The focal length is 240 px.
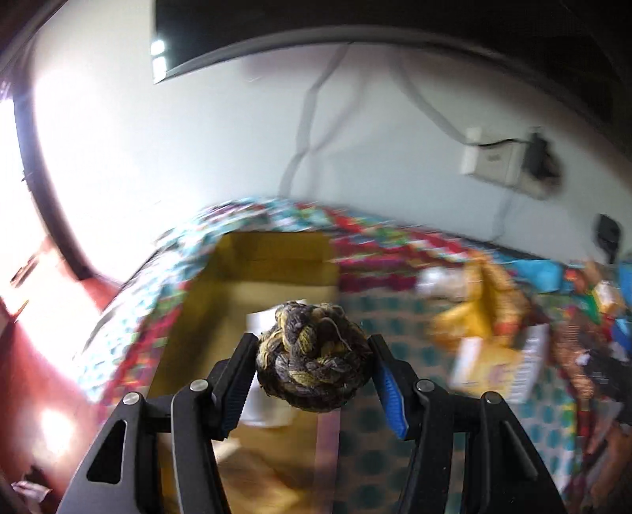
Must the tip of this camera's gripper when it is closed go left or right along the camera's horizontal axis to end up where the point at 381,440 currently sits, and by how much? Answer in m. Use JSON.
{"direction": "right", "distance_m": 0.061}

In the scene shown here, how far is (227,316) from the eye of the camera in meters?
0.279

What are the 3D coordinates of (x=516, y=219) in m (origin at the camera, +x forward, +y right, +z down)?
(0.333, 0.388, -0.100)

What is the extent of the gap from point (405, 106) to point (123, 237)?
1.066 metres

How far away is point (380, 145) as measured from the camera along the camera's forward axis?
0.352 meters

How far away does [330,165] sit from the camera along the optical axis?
1.324ft

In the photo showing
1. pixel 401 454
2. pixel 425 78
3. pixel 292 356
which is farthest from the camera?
pixel 425 78

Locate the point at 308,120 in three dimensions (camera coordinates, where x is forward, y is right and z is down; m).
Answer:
(0.357, -0.006, -0.257)

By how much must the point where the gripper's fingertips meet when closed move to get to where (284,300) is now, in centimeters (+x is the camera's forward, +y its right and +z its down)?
(16.5, -3.4, 0.0)

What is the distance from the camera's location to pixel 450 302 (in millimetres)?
279

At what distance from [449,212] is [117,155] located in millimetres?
903

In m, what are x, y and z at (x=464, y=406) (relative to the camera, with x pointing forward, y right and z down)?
(0.061, 0.051, 0.046)

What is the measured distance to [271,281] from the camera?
32.0 centimetres

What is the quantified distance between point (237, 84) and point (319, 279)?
383mm

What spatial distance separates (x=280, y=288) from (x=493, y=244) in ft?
1.329

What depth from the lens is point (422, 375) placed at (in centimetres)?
21.4

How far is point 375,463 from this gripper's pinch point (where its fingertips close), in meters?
0.141

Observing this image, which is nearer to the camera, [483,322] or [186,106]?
[483,322]

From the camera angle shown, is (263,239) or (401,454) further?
(263,239)

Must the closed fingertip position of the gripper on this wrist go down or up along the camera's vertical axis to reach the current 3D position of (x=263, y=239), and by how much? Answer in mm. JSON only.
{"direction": "up", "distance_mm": 79}

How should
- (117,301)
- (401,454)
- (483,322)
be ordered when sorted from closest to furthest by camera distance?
1. (401,454)
2. (483,322)
3. (117,301)

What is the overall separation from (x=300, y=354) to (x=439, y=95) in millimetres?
400

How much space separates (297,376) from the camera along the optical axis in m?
0.084

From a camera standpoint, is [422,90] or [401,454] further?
[422,90]

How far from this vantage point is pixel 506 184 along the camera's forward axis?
30.1 cm

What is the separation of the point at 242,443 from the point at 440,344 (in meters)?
0.227

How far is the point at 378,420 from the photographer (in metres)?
0.185
